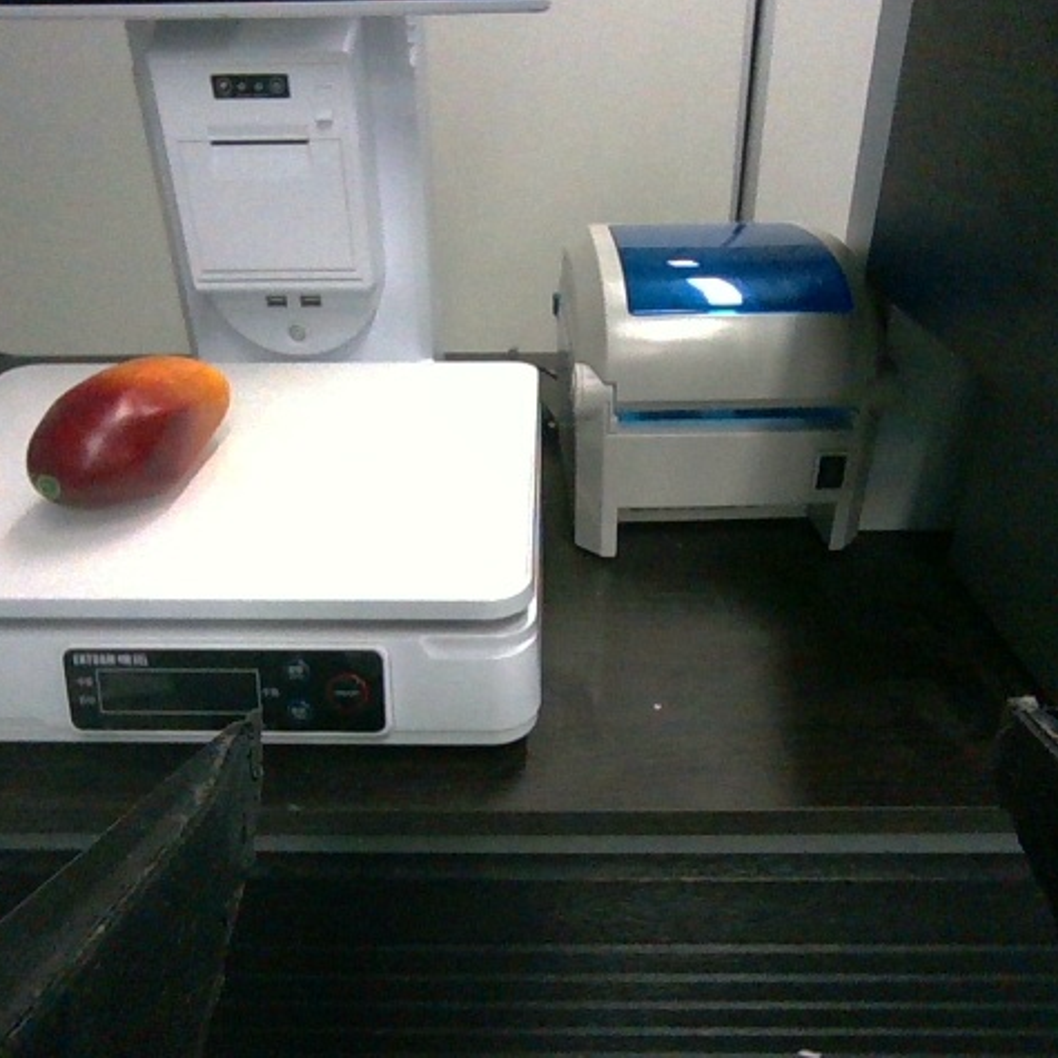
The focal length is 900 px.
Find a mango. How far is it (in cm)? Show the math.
Pixel: (125, 426)
Edges: (27, 452), (228, 411)
Apparent span = √((228 - 27)² + (452 - 411)²) = 205 px
Actual span ≈ 9.5 cm
Distance from the camera = focal length · actual span / apparent span = 900 · 9.5 / 205 = 41.7 cm
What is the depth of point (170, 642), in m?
0.358
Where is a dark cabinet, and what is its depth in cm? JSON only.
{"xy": [1052, 279], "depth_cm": 30.4}
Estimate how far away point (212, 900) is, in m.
0.088
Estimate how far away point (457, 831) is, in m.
0.376
